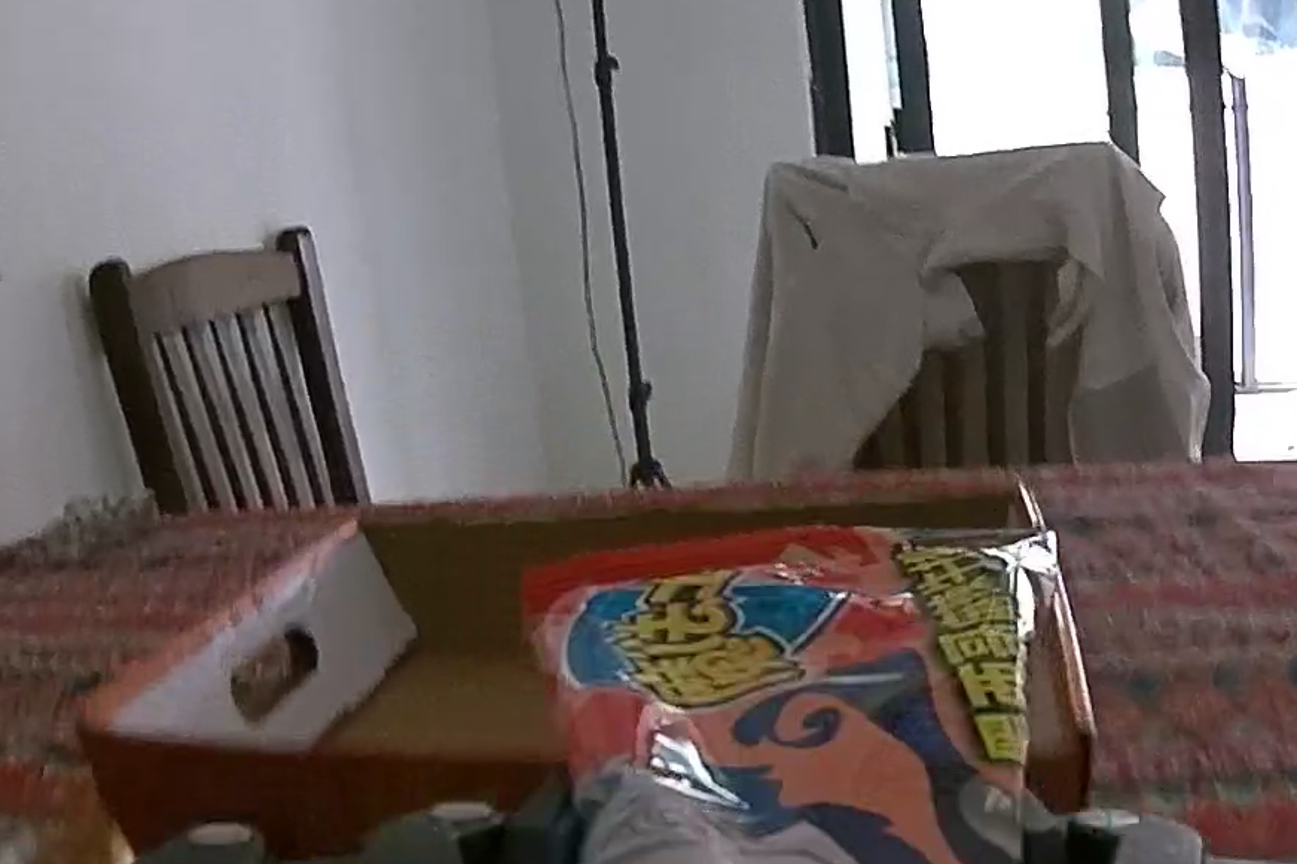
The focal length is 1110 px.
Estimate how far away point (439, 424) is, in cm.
172.7
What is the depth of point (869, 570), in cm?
14.1
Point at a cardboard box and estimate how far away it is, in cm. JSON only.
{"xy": [448, 556], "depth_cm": 53.1}
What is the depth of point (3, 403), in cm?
80.3
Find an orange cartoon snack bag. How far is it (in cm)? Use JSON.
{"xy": [795, 730], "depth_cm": 11.5}
